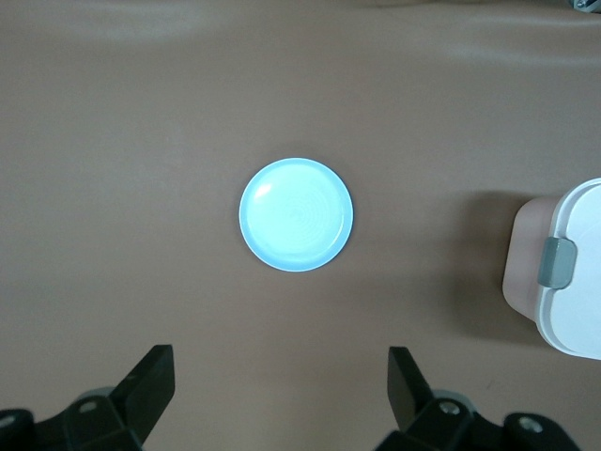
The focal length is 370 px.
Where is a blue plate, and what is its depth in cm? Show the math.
Position in the image: (295, 204)
Edge pixels: (239, 214), (352, 214)
Size in the image = 352 - 239 = 113 px
Actual size ≈ 18.5 cm
Distance = focal length × actual size / size in the image = 370 × 18.5 / 113 = 60.6 cm
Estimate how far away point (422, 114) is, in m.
0.601
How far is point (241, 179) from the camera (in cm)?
60.7
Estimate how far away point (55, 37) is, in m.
0.587
